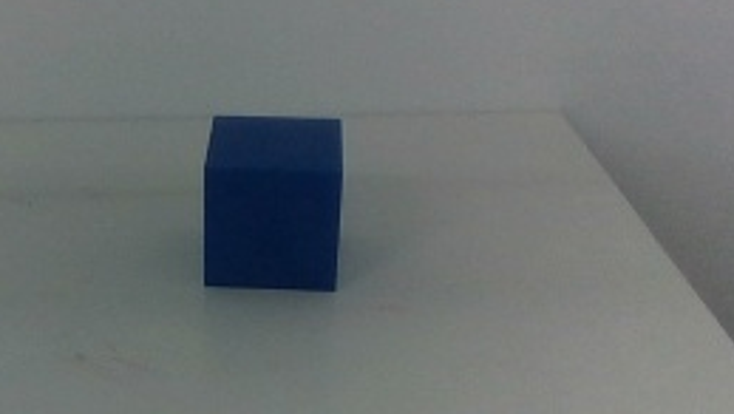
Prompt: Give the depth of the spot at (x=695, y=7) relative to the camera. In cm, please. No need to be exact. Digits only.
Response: 66

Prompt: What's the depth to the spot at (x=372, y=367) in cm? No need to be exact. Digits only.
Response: 45

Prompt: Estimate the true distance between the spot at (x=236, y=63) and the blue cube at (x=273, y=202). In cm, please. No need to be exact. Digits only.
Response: 19

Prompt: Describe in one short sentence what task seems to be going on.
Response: The camera is viewing a lone blue cube on a pale surface, possibly to pick it up.

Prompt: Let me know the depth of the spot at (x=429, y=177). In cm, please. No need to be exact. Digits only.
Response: 60

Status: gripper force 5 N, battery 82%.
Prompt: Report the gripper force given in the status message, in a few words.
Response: 5 N

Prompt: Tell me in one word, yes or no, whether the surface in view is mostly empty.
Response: Yes

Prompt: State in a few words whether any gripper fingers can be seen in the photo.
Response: No fingers visible

